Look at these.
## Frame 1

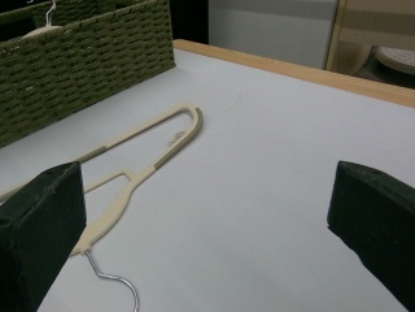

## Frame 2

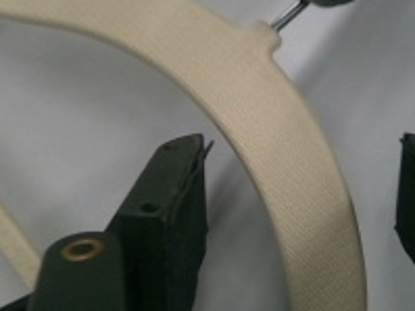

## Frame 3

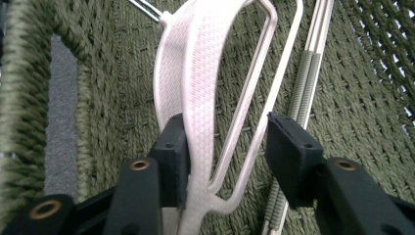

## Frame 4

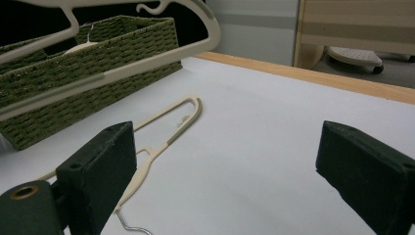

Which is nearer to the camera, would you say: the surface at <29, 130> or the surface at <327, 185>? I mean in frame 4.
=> The surface at <327, 185>.
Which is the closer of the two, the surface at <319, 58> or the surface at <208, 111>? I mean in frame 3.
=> The surface at <208, 111>.
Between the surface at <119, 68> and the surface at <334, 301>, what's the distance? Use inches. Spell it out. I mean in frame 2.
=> Three inches.
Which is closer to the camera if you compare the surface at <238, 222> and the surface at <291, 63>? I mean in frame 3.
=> The surface at <238, 222>.
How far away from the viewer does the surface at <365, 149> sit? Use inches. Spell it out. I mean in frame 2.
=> Five inches.
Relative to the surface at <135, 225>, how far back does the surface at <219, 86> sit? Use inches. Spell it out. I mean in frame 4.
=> Nine inches.
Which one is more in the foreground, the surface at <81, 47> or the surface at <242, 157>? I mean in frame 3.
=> The surface at <81, 47>.
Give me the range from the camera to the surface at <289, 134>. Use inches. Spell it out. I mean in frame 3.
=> Three inches.
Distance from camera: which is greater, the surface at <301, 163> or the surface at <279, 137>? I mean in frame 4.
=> The surface at <279, 137>.
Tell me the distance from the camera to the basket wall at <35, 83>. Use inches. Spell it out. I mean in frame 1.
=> Fourteen inches.
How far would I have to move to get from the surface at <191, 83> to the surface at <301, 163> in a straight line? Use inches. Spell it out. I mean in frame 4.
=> Eleven inches.
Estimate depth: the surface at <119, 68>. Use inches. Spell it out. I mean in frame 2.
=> Five inches.
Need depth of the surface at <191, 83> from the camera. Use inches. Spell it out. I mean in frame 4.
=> Eighteen inches.
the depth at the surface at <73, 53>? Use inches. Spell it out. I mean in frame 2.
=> Five inches.
